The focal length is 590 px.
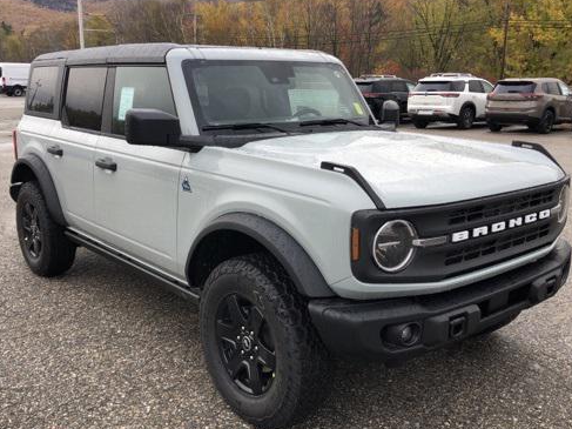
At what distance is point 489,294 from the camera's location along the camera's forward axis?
2689mm

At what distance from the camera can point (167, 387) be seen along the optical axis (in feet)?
10.7

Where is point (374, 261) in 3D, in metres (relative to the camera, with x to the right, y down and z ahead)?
(0.35, 0.19, 2.39)

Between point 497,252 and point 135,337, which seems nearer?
point 497,252

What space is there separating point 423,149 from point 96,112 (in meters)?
2.30

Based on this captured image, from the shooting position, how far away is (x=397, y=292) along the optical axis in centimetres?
247

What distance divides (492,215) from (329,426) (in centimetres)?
128

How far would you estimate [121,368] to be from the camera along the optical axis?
136 inches

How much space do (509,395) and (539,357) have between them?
56 cm

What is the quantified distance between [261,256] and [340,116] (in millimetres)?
1524

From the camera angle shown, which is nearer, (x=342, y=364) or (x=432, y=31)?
(x=342, y=364)

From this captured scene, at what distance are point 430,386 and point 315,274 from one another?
1.26 meters

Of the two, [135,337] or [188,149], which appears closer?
[188,149]

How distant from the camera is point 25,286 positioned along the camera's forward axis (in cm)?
482

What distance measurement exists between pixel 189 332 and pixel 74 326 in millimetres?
808

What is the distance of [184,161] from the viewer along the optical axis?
3.25 m

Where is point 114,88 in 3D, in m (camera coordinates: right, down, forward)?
(-1.16, -0.85, 3.96)

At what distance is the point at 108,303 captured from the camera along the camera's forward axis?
4.44 meters

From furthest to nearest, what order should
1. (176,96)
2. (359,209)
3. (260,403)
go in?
1. (176,96)
2. (260,403)
3. (359,209)

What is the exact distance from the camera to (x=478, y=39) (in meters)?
53.8

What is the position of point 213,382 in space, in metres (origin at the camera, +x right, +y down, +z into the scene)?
(-0.38, 0.88, 3.10)

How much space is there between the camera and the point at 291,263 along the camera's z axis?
8.34ft

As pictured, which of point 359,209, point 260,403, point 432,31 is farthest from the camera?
point 432,31
